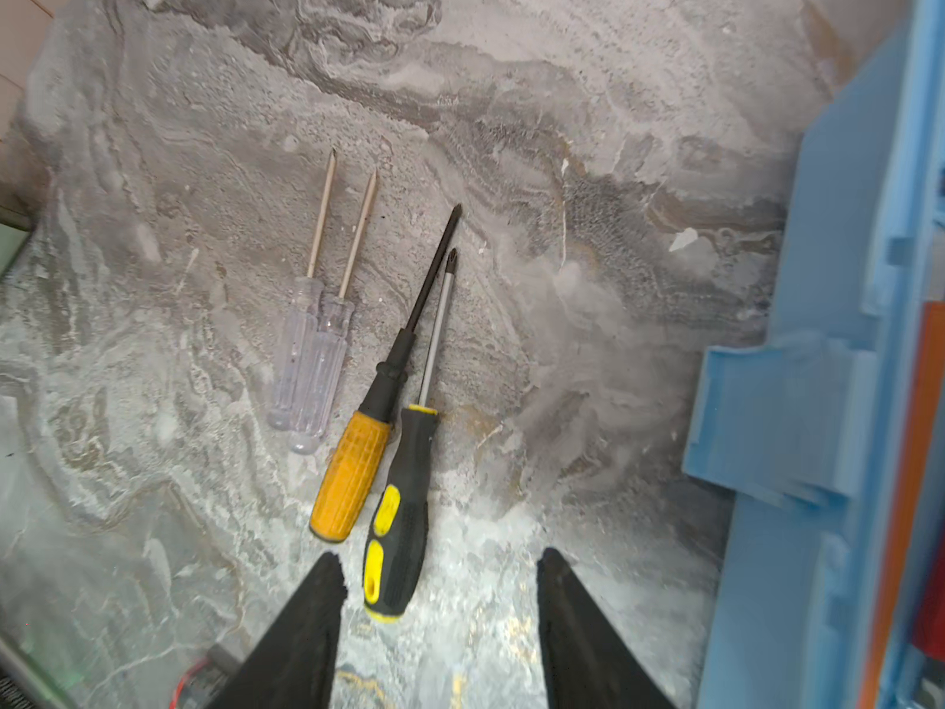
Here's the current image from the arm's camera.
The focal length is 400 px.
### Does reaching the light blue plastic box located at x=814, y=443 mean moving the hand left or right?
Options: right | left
right

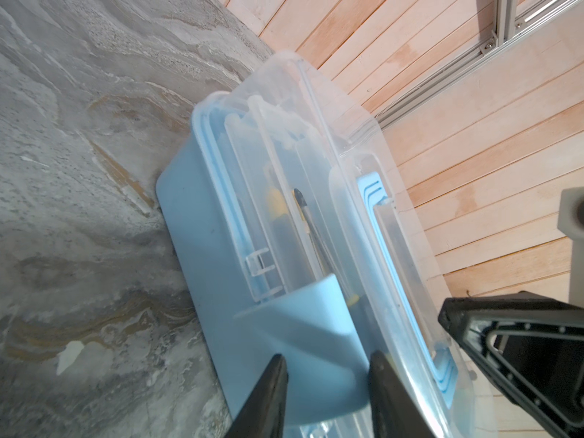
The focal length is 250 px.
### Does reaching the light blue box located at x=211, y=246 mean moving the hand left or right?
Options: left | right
left

